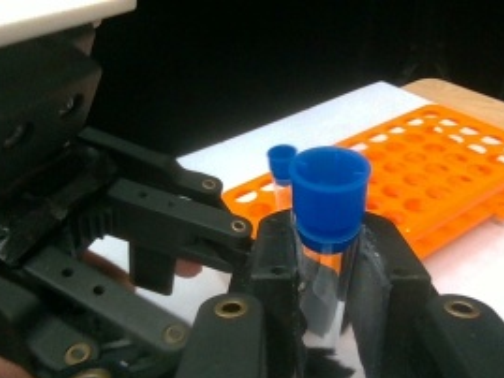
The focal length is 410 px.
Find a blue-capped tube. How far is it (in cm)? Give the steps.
Pixel: (328, 169)
Opposite edges: (305, 340), (332, 148)
Span in pixels = sqrt((332 - 305)**2 + (340 - 148)**2) = 194 px
Real span ~ 4.2 cm
Distance from the camera = focal length * real span / span in pixels = 410 * 4.2 / 194 = 8.9 cm
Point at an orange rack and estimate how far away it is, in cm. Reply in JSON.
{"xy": [452, 165], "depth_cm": 31.6}
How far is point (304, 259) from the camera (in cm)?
8.4
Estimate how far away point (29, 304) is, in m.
0.097
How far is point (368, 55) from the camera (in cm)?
142.4
